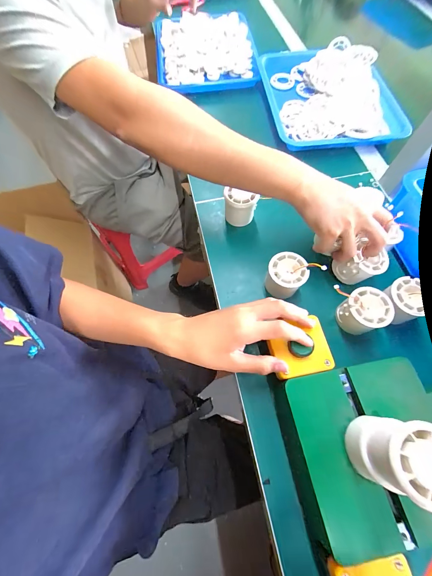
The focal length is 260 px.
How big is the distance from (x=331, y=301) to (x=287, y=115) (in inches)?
17.07

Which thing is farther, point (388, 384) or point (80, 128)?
point (80, 128)

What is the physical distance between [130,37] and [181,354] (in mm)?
1523

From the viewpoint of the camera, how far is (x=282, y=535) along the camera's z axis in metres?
0.297

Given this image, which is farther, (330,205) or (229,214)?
(229,214)

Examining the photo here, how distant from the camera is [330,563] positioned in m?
0.254

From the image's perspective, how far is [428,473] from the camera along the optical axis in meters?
0.202

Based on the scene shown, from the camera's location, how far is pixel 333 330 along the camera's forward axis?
39.3 cm

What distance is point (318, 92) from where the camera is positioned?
591 mm

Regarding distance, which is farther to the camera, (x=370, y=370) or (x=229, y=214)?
(x=229, y=214)

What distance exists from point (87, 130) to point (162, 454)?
0.650 meters

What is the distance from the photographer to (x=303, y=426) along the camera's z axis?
305 mm

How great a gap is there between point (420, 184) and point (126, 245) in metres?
0.943

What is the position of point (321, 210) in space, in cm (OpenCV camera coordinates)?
(14.0, -10.4, 34.8)

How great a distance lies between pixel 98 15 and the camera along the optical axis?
0.494m

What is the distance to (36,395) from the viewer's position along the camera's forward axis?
22.4 centimetres

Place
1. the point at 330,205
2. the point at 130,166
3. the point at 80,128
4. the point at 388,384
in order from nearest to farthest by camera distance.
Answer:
1. the point at 388,384
2. the point at 330,205
3. the point at 80,128
4. the point at 130,166

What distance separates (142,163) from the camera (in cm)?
74.7

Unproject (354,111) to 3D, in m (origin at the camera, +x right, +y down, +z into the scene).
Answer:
(0.300, -0.385, 0.560)

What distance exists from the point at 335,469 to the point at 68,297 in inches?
14.93

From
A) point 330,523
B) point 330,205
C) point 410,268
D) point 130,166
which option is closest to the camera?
point 330,523

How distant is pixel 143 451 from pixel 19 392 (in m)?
0.228

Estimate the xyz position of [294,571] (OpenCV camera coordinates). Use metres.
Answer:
(0.080, 0.290, 0.275)
